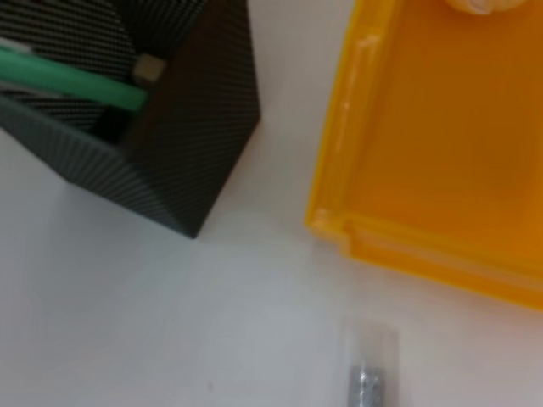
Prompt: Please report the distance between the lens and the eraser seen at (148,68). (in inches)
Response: approximately 9.6 in

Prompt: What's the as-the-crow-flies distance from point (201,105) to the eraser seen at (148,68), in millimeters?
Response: approximately 84 mm

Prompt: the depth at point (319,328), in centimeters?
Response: approximately 22.2 cm

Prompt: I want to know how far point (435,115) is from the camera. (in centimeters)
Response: approximately 24.6 cm

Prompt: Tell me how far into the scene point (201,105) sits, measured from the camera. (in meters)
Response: approximately 0.175 m

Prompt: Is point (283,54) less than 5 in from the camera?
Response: no

